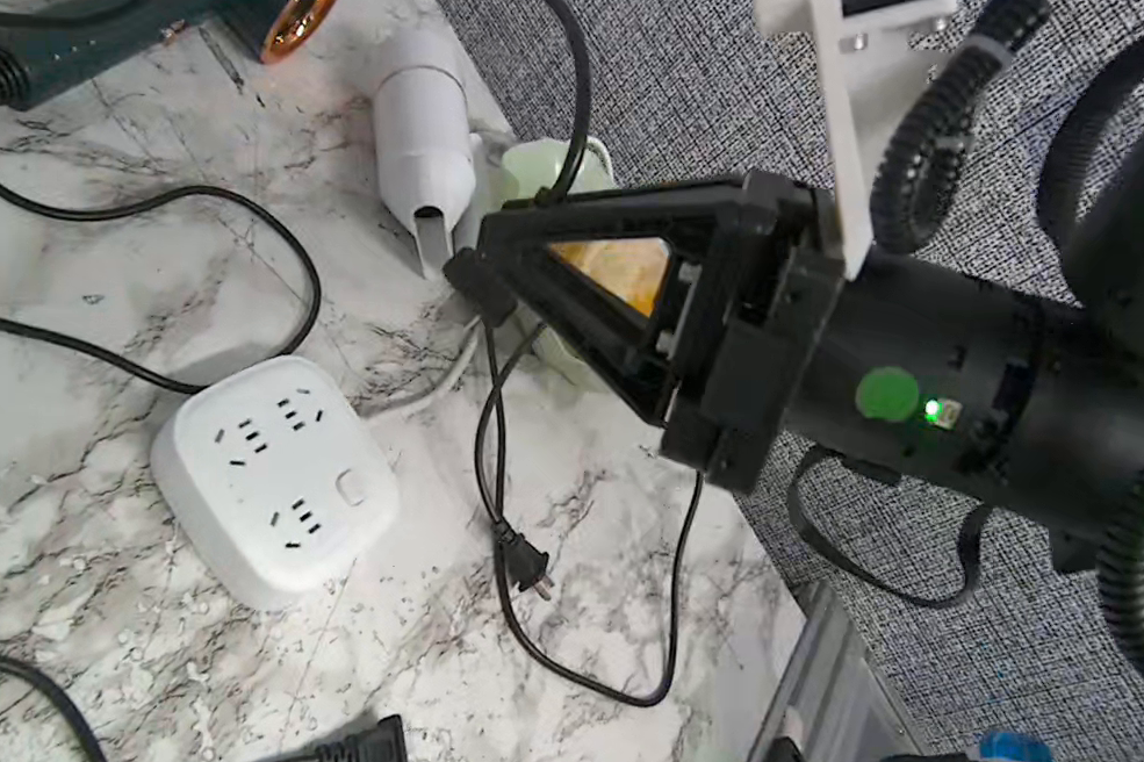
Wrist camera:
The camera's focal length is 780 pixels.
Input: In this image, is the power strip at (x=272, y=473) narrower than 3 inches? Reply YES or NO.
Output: NO
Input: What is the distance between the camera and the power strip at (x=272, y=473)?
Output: about 34.7 centimetres
